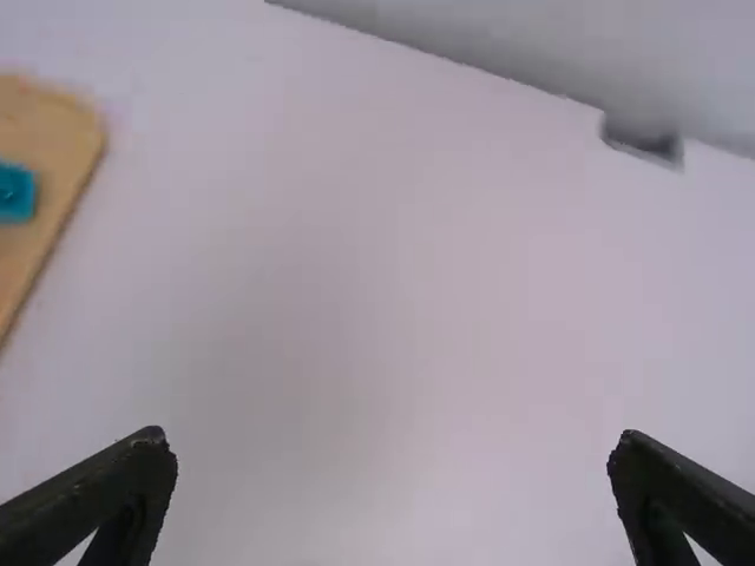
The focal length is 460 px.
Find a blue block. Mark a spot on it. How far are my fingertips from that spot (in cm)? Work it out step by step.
Where the fingertips would meet: pixel (389, 454), depth ~ 9.5 cm
Blue block: pixel (13, 192), depth ~ 27.4 cm
Ahead = object depth - fingertip depth = 27.4 - 9.5 = 17.9 cm
Right of the fingertips ~ -22.5 cm
Down from the fingertips ~ -9.1 cm
Straight-line distance = sqrt(ahead**2 + right**2 + down**2) = sqrt(17.9**2 + (-22.5)**2 + (-9.1)**2) = 30.2 cm
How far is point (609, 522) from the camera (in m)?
0.28
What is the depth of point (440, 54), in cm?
37.3
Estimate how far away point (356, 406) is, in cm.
27.9
